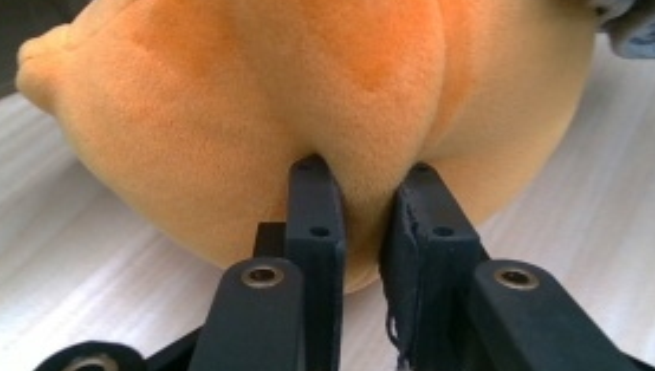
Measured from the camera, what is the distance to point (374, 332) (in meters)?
0.160

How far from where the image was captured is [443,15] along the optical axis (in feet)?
0.369

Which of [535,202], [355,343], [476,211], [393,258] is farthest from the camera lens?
[535,202]

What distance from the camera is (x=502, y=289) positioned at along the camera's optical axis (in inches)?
2.73

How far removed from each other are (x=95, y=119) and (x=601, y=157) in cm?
19.2

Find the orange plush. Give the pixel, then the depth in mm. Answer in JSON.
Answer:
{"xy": [310, 43], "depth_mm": 106}

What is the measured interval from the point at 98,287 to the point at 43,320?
17 millimetres

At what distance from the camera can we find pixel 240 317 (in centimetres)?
6.3

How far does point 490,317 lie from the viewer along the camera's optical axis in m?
0.066

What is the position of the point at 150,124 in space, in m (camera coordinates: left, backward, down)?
(0.038, -0.108, -0.013)

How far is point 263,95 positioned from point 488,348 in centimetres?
5.9

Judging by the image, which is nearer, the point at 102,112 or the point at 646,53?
the point at 102,112

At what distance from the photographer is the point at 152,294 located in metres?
0.160

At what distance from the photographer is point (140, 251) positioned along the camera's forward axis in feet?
0.552

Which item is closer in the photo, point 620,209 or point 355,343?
point 355,343

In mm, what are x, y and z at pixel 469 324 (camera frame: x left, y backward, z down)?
(-21, -76, 20)

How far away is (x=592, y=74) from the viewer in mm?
245
